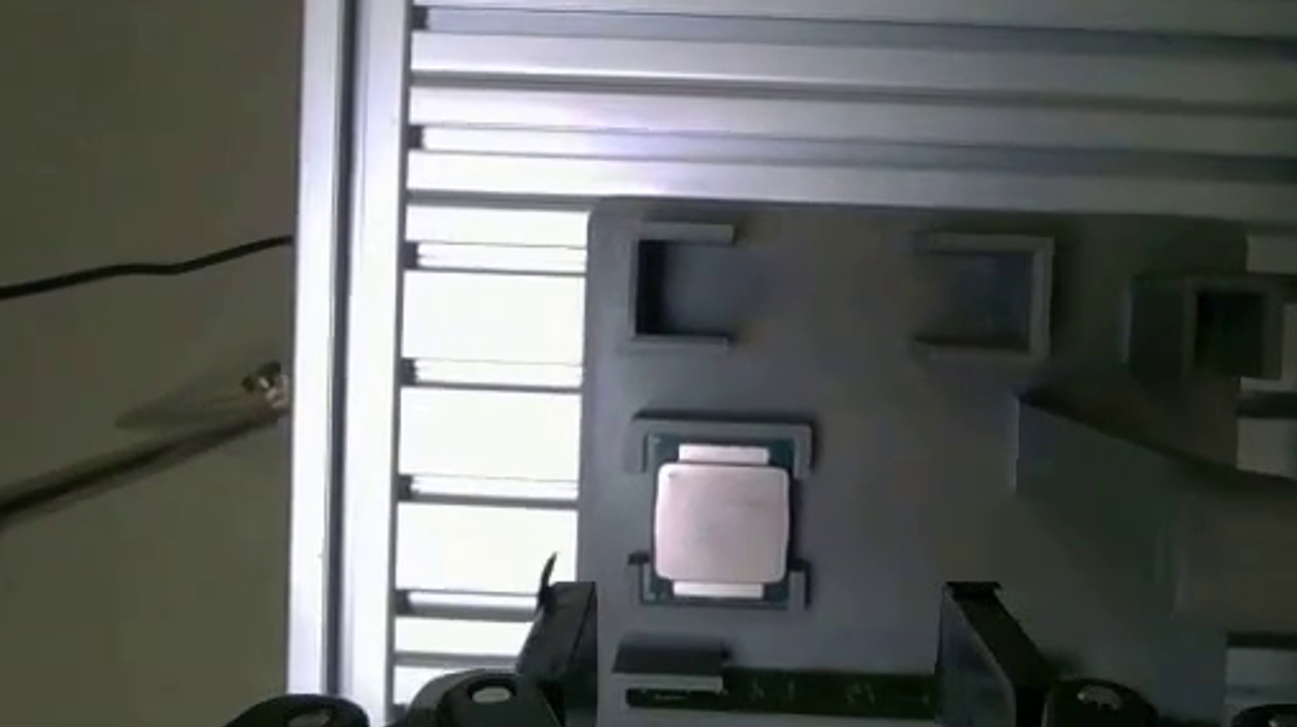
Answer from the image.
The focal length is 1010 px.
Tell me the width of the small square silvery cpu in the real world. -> 43 millimetres.
